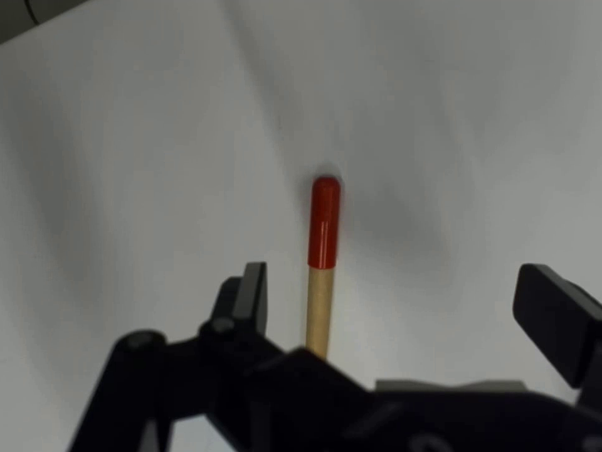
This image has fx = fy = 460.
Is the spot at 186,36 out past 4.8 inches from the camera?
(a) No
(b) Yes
b
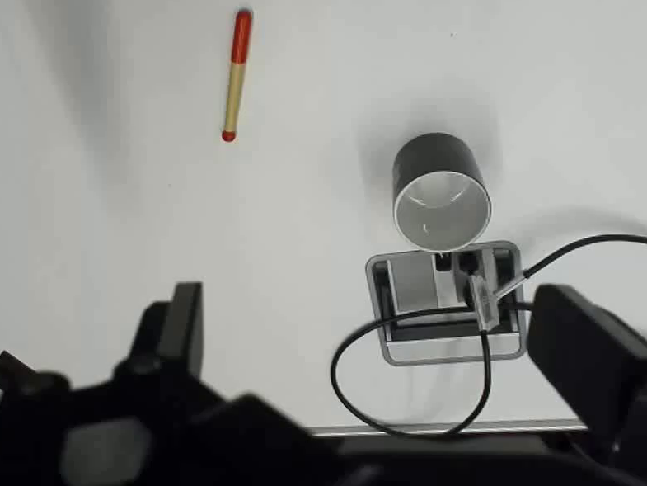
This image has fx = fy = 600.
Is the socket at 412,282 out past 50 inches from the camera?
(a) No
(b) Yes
a
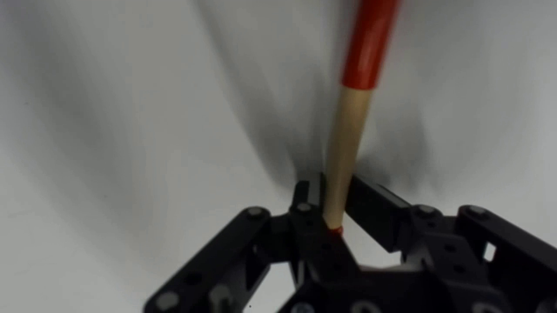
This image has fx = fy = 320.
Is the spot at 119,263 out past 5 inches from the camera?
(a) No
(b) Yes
b
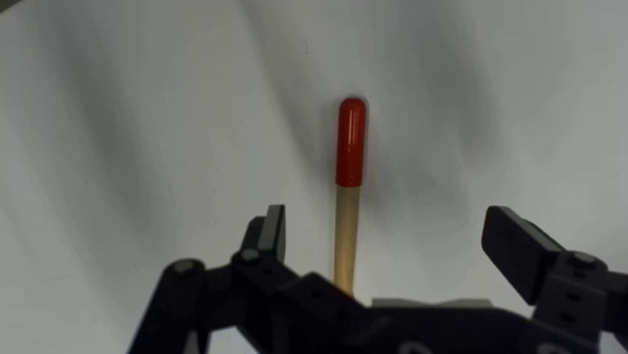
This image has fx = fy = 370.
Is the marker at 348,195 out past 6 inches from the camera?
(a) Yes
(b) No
a
